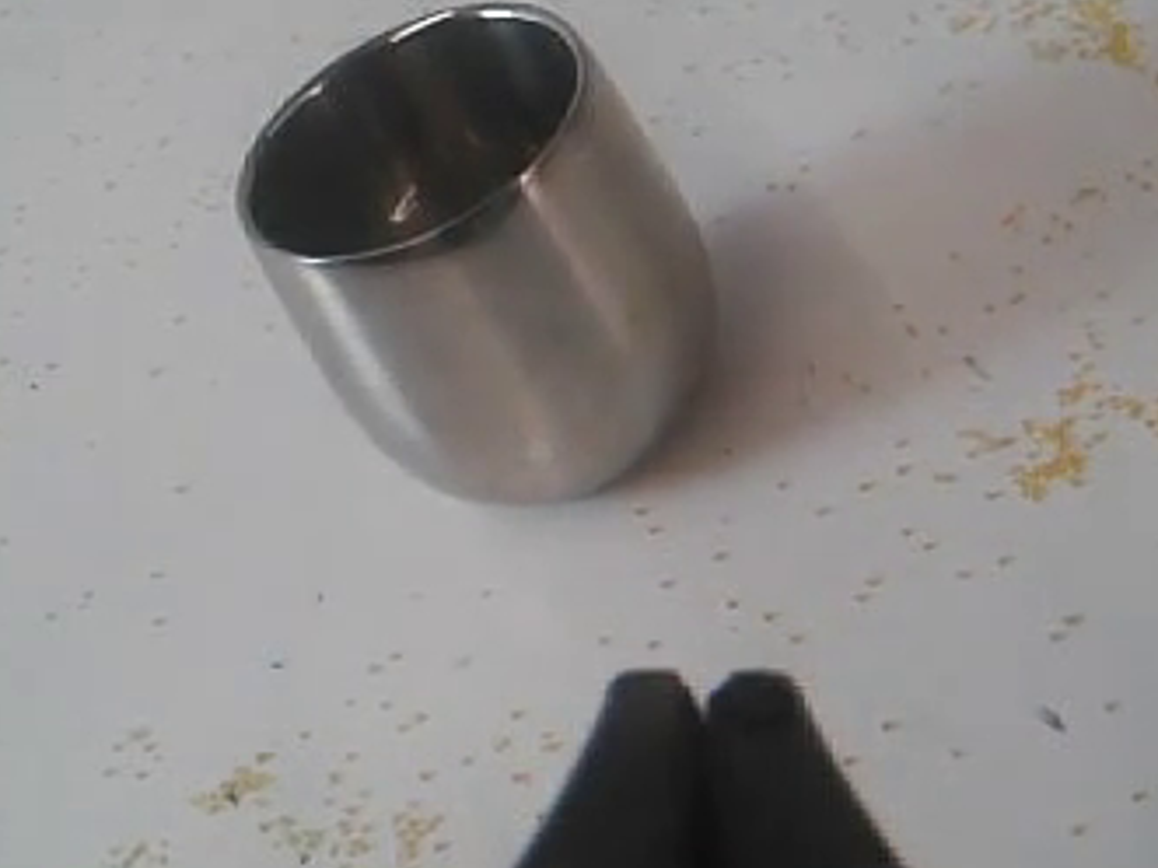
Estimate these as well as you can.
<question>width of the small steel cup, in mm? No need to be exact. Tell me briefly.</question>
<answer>About 69 mm.</answer>
